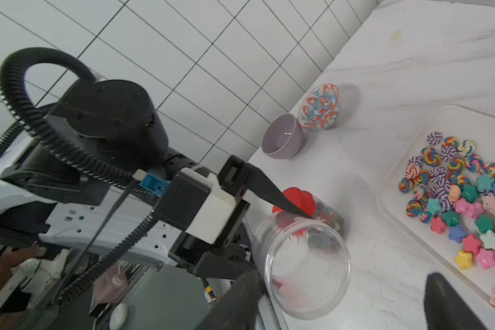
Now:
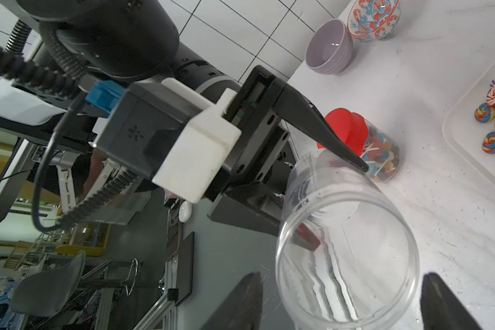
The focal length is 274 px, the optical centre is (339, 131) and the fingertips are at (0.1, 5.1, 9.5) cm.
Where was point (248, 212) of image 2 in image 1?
[228, 264]
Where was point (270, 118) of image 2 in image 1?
[241, 191]
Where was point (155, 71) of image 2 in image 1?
[151, 165]
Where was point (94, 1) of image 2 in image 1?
[127, 125]
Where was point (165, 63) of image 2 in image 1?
[157, 159]
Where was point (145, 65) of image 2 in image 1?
[144, 163]
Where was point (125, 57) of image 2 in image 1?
[132, 158]
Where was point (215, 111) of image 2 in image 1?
[217, 186]
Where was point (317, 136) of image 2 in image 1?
[278, 202]
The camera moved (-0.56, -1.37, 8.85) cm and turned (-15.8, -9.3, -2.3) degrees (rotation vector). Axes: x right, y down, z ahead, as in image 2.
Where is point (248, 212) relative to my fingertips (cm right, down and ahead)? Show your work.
In image 1: (228, 264)
Lens distortion: small, but non-square pixels can throw off triangulation
Depth by eye ≈ 19.1 cm
Right of the camera ≈ -6.4 cm
Down from the camera ≈ 5.2 cm
From the fingertips = (right, down, depth) − fingertips = (-6.4, 5.2, 19.1) − (0.1, 5.1, 9.5) = (-6.5, 0.1, 9.6) cm
Would closing now pinch that exact spot? no
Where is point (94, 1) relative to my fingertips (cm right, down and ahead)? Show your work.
In image 1: (127, 125)
Lens distortion: small
Corrected for the turn = (127, 125) rotated by (15.8, 9.3, 2.3) degrees = (185, 44)
Parallax in x = 185 − 94 = 91 px
Pixels from centre = 185 − 339 = -154 px
Depth = (focal length × move right − pixels from centre × move ahead) / parallax = (274 × (-0.56) − (-154) × 8.85) / 91 = (-153.44 − (-1362.9)) / 91 = 1209.46 / 91 = 13.3 cm
Right of the camera ≈ -11.9 cm
Down from the camera ≈ -5.9 cm
From the fingertips = (right, down, depth) − fingertips = (-11.9, -5.9, 13.3) − (0.1, 5.1, 9.5) = (-12.0, -11.0, 3.8) cm
Would closing now pinch that exact spot? no
